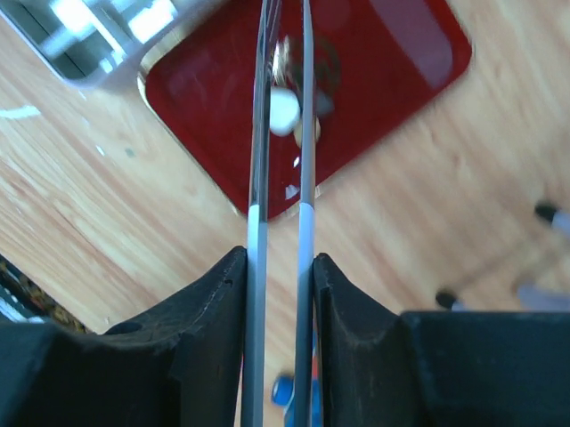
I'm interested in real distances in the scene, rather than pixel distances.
point (183,244) distance from point (330,51) = 215 millimetres
point (73,255) range from camera = 356 millimetres
point (289,108)–point (451,185) distance = 167 millimetres
point (451,185) distance to camera = 350 millimetres
depth reading for point (183,67) = 315 millimetres
